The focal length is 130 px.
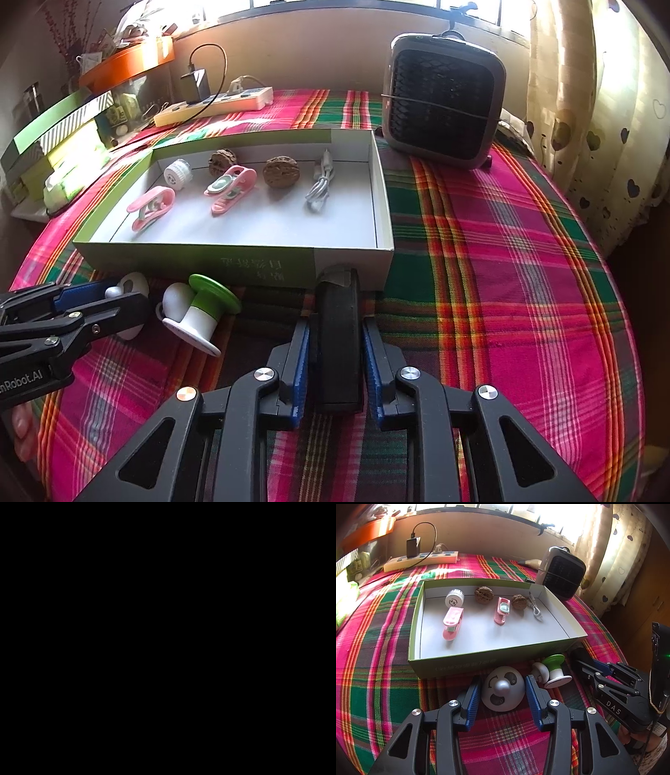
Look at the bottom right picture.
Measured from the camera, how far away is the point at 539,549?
479 millimetres

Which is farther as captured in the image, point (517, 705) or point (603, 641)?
point (603, 641)

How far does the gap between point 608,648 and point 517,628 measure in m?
0.265

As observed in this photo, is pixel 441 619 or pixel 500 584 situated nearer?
pixel 441 619

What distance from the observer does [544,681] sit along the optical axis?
13.0 centimetres

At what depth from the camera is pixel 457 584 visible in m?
0.183

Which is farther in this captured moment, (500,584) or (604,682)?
(500,584)

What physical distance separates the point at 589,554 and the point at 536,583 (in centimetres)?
35.7

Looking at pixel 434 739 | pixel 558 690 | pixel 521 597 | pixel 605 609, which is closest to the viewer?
pixel 434 739

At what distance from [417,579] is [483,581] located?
16.9cm

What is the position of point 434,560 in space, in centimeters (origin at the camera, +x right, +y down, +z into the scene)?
(-19.9, -24.9, 27.2)

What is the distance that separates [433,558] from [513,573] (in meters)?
0.248

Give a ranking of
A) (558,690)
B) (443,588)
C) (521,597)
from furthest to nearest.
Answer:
(521,597) → (443,588) → (558,690)

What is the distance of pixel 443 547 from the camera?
31.9 centimetres

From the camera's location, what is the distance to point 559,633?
0.700 feet

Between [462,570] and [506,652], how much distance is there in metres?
0.267

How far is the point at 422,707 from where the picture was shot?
9.4 cm

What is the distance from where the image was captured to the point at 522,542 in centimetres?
44.3

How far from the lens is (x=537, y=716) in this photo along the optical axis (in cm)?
7.3

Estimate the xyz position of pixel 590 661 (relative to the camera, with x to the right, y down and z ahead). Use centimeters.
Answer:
(12.9, 2.3, 15.7)

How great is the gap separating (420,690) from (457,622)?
83 millimetres

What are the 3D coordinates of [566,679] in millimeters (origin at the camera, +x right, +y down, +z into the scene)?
(68, 36, 122)

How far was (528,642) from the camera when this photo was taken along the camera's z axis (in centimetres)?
17.9
